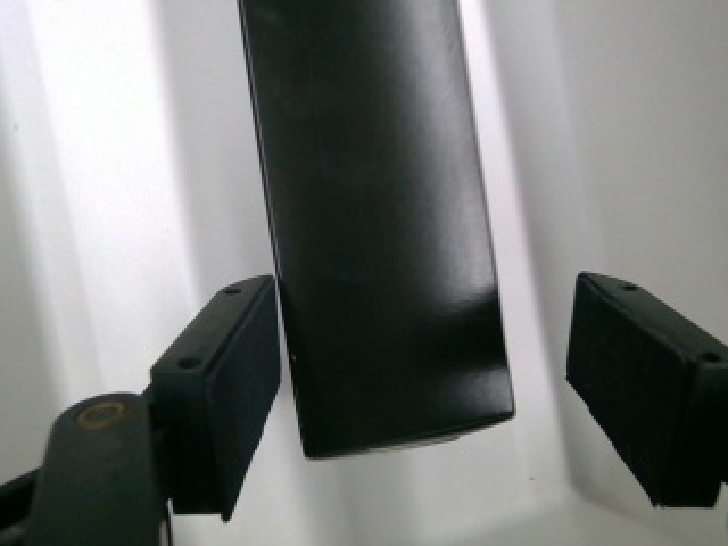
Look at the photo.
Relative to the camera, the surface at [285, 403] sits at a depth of 0.158 meters.
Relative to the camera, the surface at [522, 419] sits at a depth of 0.172 meters.
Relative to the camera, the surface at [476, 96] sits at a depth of 0.171 meters.
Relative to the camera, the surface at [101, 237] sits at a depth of 0.150 meters.
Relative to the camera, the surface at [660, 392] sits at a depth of 0.070 meters.
